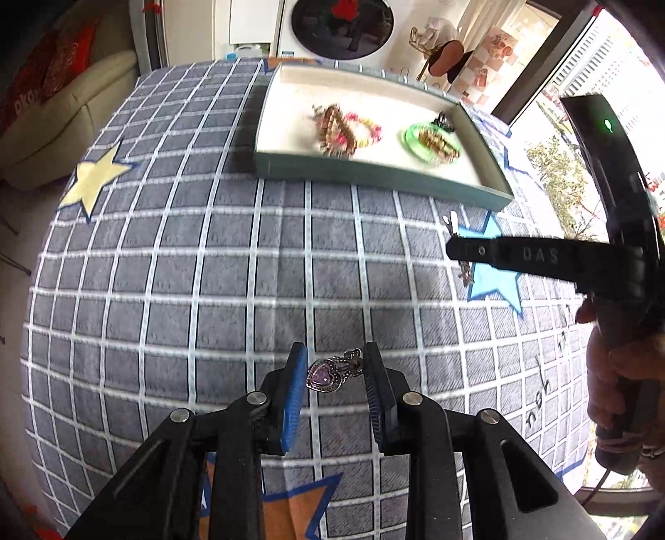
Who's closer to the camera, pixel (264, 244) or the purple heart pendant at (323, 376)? The closer one is the purple heart pendant at (323, 376).
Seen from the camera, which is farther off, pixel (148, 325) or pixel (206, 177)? That would be pixel (206, 177).
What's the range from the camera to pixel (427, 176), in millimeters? It's about 216 mm away.
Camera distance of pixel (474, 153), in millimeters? Around 298 mm.
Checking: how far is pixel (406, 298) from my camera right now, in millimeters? Roughly 203 mm from the viewpoint.
